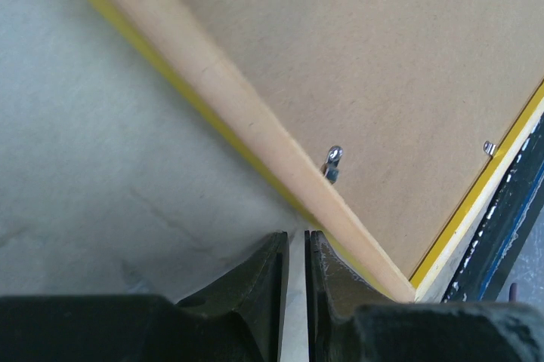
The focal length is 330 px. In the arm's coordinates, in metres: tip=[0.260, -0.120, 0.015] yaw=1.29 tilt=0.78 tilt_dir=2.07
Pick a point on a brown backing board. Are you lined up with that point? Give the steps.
Brown backing board: at (396, 79)
Where the gripper would land if it went straight down: (290, 233)
Offset right in the picture: about 0.064 m
Offset up in the picture: about 0.070 m
Picture right, in the arm's axes = (cos(yaw), sin(yaw)) = (cos(1.29), sin(1.29)) = (0.277, 0.961)
Picture up, in the arm's axes = (-sin(yaw), cos(yaw)) = (-0.961, 0.277)
Move = offset right * picture right + offset up * picture up = 0.064 * (0.277, 0.961) + 0.070 * (-0.961, 0.277) = (-0.050, 0.081) m
Goal = tip + move = (0.260, -0.120) + (-0.050, 0.081) = (0.210, -0.039) m
Distance to move = sqrt((-0.050)^2 + 0.081^2) = 0.095 m
Lined up (within 0.02 m)? 0.095 >= 0.02, so no
